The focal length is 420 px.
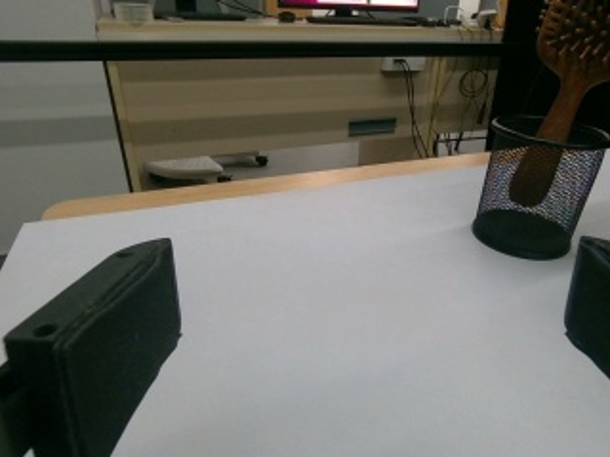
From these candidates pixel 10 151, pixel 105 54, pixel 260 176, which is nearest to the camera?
pixel 105 54

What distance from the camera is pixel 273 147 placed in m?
1.535

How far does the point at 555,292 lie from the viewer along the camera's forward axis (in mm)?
287

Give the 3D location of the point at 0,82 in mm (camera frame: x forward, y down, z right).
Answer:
(1099, -375, -780)

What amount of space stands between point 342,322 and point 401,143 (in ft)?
5.212

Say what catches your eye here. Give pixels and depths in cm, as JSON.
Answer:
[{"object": "cup", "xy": [540, 187], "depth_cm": 30.3}]

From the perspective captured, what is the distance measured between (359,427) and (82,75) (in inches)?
49.99

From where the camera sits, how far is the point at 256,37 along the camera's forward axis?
129.2 cm

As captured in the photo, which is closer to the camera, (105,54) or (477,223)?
(477,223)

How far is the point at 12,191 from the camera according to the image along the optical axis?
4.006 ft

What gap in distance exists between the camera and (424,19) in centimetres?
162.3

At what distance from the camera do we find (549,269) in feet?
1.029

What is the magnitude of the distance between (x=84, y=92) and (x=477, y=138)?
145.1 centimetres

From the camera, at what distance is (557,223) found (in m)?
0.315

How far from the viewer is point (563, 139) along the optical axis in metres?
0.331

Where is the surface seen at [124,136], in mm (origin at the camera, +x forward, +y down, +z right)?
(1318, -289, -559)

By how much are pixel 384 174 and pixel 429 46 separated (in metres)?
0.882

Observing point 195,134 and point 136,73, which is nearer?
point 136,73
